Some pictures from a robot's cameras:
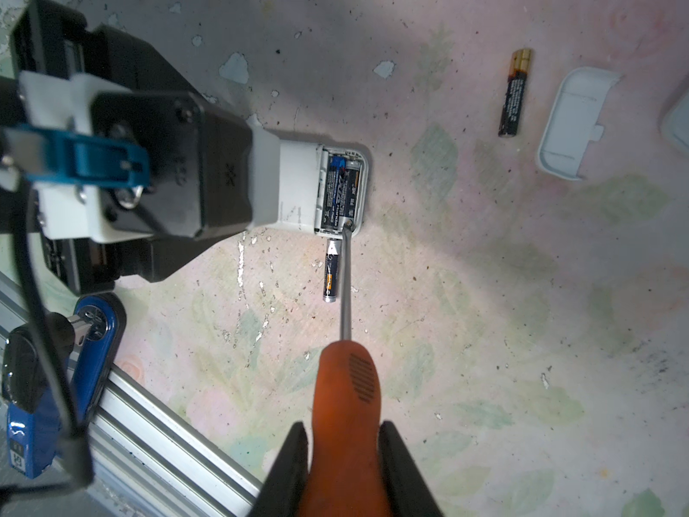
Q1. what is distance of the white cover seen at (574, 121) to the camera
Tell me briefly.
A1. Estimated at 18.3 cm.

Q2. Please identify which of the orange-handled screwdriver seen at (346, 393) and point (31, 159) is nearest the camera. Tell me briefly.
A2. Point (31, 159), by the look of it.

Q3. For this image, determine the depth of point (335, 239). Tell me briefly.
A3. 20.9 cm.

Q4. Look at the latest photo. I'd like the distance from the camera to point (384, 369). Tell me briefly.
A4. It's 22.2 cm away.

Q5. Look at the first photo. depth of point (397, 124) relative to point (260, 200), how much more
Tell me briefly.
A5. About 9.9 cm.

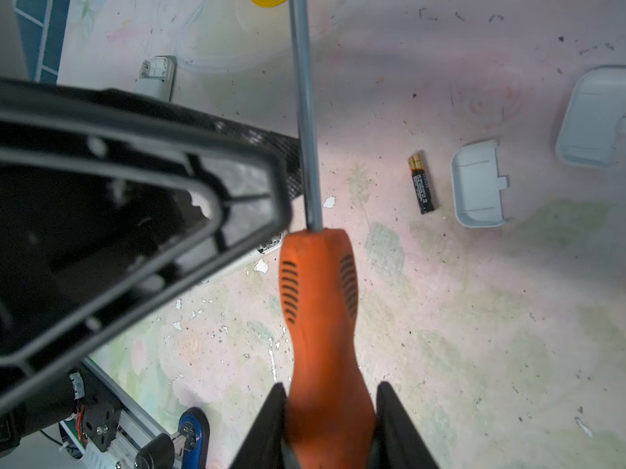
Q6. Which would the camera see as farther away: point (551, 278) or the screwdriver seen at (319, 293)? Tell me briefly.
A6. I'd go with point (551, 278).

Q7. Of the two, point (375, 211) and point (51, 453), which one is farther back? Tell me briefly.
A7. Probably point (51, 453).

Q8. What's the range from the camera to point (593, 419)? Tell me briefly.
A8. The camera is 15.2 cm from point (593, 419).

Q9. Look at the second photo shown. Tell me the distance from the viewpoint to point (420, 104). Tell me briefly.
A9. I'd estimate 21.3 cm.

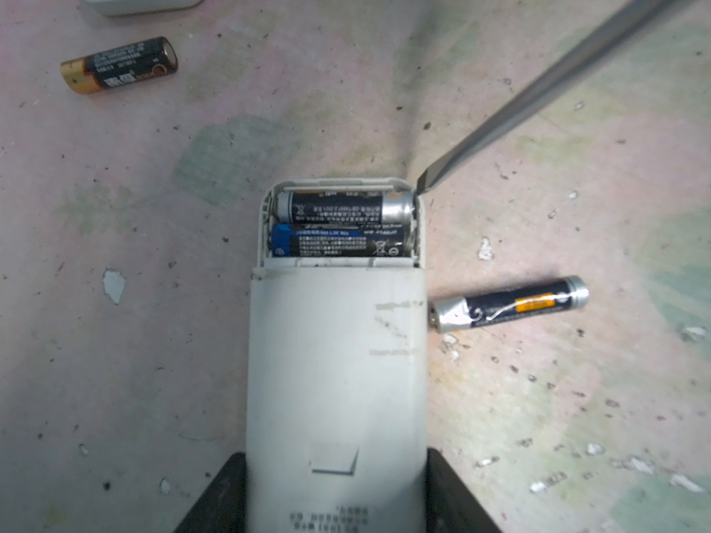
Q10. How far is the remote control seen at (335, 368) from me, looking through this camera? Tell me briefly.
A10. About 8.2 cm from the camera.

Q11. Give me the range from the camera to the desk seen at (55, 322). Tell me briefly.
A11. Looks like 11.0 cm.

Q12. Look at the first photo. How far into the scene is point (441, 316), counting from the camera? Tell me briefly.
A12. 21.1 cm.

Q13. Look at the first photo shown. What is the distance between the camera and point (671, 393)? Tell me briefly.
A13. Its depth is about 20.1 cm.

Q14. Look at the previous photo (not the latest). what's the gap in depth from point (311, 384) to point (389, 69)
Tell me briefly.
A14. About 15.9 cm further away.

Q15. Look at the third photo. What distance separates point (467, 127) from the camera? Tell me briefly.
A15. I'd estimate 11.0 cm.

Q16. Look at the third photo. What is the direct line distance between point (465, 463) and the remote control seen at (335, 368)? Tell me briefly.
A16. I'd say 5.4 cm.

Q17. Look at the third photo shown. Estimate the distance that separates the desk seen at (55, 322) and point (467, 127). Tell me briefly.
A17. Best guess: 17.2 cm.

